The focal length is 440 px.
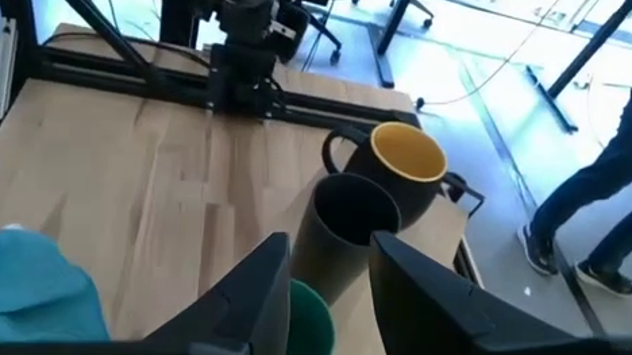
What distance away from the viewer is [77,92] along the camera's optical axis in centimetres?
73.3

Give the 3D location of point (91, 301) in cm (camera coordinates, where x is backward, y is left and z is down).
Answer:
(-50.1, 26.4, 14.6)

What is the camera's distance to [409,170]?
19.53 inches

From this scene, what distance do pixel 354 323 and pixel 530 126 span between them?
9.868 ft

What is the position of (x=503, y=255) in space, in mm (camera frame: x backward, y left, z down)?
(-2097, -873, 366)

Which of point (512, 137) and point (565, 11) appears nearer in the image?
point (512, 137)

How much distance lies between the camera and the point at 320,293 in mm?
401

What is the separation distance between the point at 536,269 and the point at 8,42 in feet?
7.212

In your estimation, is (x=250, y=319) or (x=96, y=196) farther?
(x=96, y=196)

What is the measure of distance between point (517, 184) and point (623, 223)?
666 mm

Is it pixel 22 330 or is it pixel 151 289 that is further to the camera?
pixel 151 289

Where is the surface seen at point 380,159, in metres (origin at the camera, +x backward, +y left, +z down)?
(-0.447, -0.064, -0.018)

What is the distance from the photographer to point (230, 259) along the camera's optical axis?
609 mm

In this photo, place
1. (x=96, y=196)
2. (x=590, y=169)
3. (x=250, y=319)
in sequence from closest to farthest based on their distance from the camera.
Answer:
(x=250, y=319)
(x=96, y=196)
(x=590, y=169)

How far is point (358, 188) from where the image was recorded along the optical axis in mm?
388

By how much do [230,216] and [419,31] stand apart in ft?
10.767

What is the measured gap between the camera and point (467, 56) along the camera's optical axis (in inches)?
137.49

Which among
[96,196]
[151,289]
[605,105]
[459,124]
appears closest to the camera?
[151,289]

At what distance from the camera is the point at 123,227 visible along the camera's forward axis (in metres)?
0.589

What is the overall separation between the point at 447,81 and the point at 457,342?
128.01 inches

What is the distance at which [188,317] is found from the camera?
63mm

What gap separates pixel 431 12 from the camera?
366.1 cm

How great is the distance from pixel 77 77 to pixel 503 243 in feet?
6.515
